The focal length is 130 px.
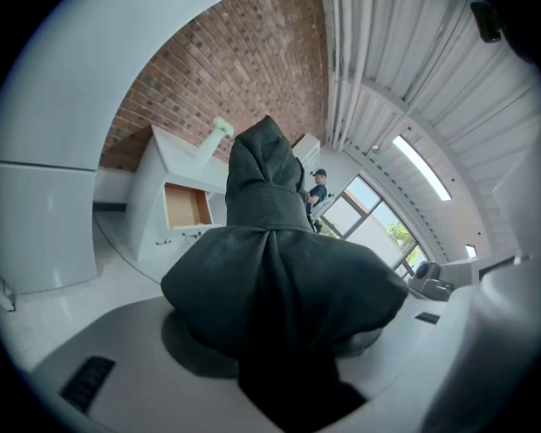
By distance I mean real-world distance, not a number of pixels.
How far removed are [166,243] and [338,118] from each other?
288.7cm

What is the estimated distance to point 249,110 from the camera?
3.486 feet

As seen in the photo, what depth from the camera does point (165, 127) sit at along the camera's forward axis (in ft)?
2.217

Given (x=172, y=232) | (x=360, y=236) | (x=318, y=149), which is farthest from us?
(x=360, y=236)

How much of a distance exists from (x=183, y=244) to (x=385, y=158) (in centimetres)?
371.9

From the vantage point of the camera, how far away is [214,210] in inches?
56.46

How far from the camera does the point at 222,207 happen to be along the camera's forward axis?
1.397 meters

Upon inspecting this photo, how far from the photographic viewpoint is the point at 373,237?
9.658 feet

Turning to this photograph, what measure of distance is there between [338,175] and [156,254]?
359.7 centimetres

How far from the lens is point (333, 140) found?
263.2 centimetres

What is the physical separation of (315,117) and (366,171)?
6.069ft

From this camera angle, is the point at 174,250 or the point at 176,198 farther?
the point at 174,250

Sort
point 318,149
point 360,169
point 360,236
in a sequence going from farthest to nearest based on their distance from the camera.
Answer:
point 360,236 > point 360,169 > point 318,149

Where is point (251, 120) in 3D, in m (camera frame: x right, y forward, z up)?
(-0.196, 1.182, 0.989)

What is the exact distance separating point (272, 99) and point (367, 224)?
3480 millimetres

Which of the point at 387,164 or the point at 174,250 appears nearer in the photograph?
the point at 174,250

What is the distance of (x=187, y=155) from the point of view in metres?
0.671

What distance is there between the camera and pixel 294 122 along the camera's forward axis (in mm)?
1636

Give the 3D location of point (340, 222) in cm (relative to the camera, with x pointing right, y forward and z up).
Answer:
(188.3, 328.0, -15.2)

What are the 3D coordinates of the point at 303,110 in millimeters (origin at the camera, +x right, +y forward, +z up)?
(453, 1521, 1487)

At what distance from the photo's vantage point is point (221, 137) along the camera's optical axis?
0.708 meters

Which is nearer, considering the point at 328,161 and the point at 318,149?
the point at 318,149

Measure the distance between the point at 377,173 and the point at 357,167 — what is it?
20.13 inches
